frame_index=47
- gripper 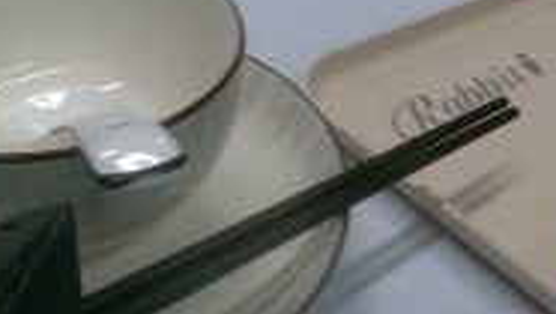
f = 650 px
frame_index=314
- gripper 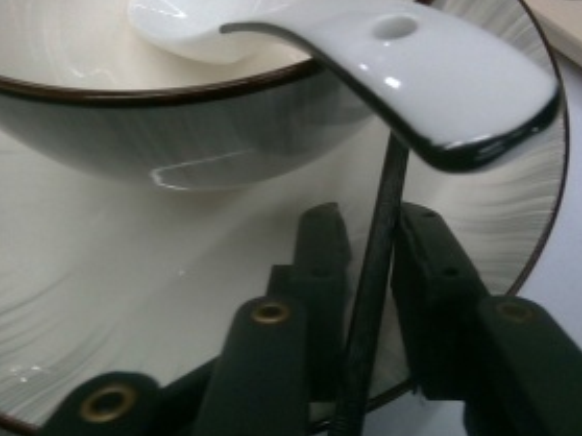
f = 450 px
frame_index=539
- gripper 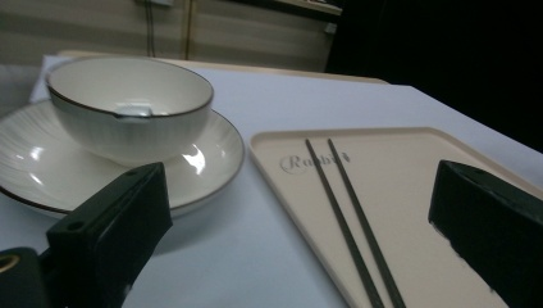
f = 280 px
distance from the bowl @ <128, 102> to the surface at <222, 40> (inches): 58.3
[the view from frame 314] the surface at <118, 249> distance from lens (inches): 5.0
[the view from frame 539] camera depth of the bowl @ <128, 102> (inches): 9.9
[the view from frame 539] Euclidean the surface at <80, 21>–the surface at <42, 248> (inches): 57.2
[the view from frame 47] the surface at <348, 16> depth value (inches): 13.8
